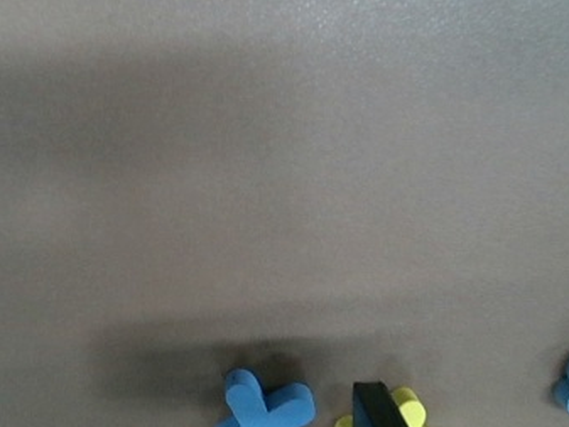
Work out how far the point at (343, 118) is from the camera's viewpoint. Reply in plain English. The point at (343, 118) has a depth from the camera of 16.6 cm.
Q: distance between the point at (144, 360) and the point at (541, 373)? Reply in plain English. The direct distance between the point at (144, 360) and the point at (541, 373) works out to 10.9 cm.
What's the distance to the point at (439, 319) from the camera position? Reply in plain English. The depth of the point at (439, 319) is 18.4 cm.
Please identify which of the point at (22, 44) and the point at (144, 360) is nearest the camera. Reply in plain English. Of the point at (22, 44) and the point at (144, 360), nearest the camera position is the point at (22, 44).
